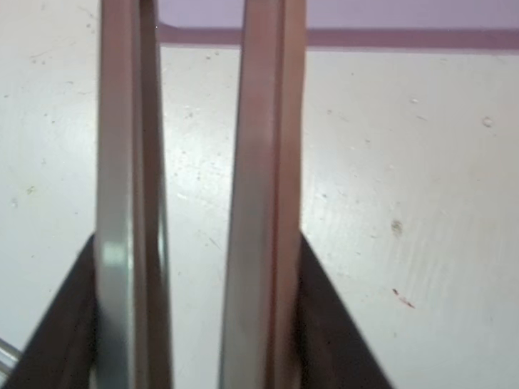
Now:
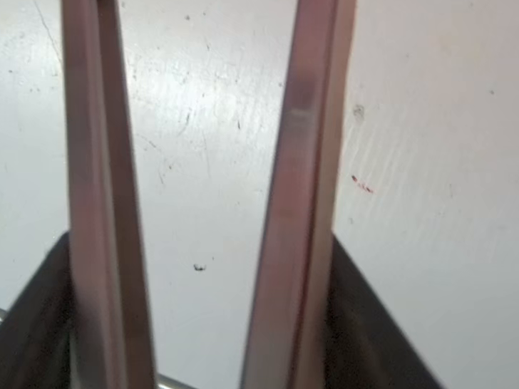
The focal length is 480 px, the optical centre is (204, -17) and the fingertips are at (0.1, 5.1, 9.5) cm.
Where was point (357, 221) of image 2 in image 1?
[400, 336]
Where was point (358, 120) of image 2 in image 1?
[396, 234]
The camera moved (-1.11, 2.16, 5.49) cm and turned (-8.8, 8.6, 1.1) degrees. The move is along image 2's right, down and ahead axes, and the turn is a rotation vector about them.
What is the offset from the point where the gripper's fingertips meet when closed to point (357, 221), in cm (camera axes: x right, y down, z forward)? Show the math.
Same point in image 1: (400, 336)
Lens distortion: small
With the camera's turn undone = (400, 336) rotated by (8.8, -8.6, -1.1) degrees = (312, 218)
Parallax in x = 312 − 357 = -45 px
Pixels from centre = 312 − 204 = 108 px
Depth = (focal length × move right − pixels from centre × move ahead) / parallax = (480 × (-1.11) − 108 × 5.49) / (-45) = (-532.8 − 592.92) / (-45) = -1125.72 / (-45) = 25.0 cm
Right of the camera ≈ 8.1 cm
Down from the camera ≈ 11.6 cm
Offset = (right, down, depth) − fingertips = (8.1, 11.6, 25.0) − (0.1, 5.1, 9.5) = (8.0, 6.5, 15.5) cm
Between the fingers? no
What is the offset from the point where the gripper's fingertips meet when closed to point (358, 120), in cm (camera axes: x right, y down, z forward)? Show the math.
Same point in image 1: (396, 234)
Lens distortion: small
With the camera's turn undone = (396, 234) rotated by (8.8, -8.6, -1.1) degrees = (311, 135)
Parallax in x = 311 − 358 = -47 px
Pixels from centre = 311 − 204 = 107 px
Depth = (focal length × move right − pixels from centre × move ahead) / parallax = (480 × (-1.11) − 107 × 5.49) / (-47) = (-532.8 − 587.43) / (-47) = -1120.23 / (-47) = 23.8 cm
Right of the camera ≈ 7.7 cm
Down from the camera ≈ 6.3 cm
Offset = (right, down, depth) − fingertips = (7.7, 6.3, 23.8) − (0.1, 5.1, 9.5) = (7.6, 1.2, 14.3) cm
Between the fingers? no
